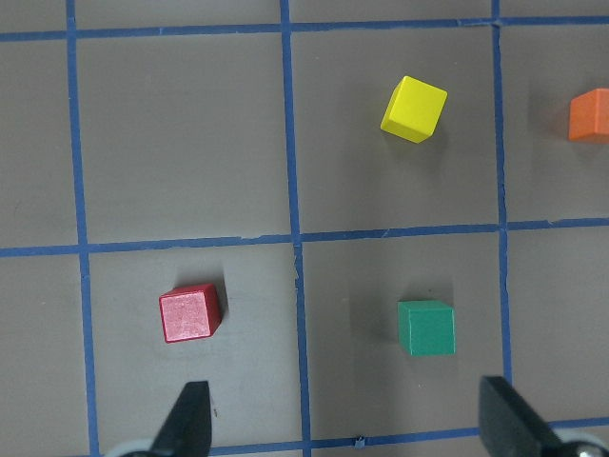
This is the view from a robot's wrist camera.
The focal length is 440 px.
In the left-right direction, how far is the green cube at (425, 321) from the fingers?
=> 11.0 cm right.
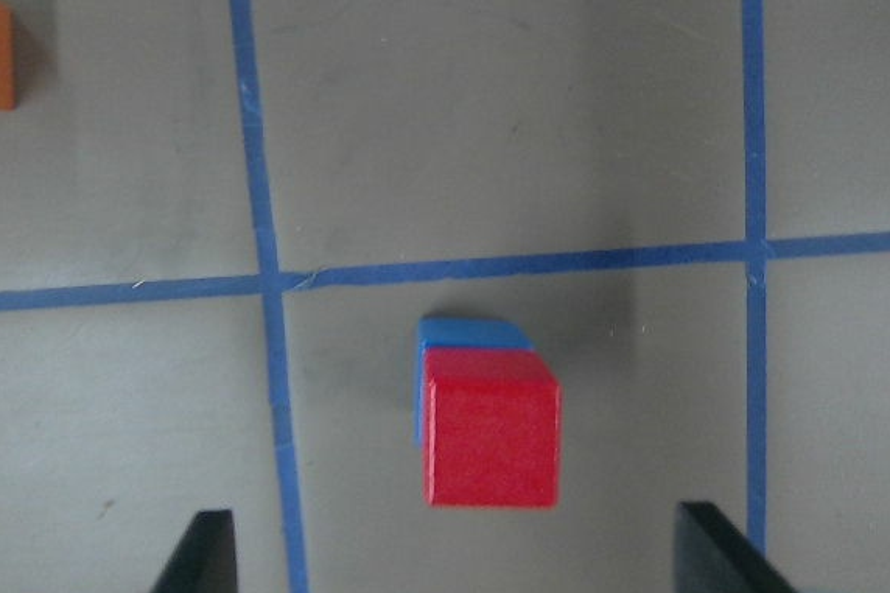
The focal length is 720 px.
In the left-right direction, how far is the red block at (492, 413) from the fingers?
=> 2.2 cm right.
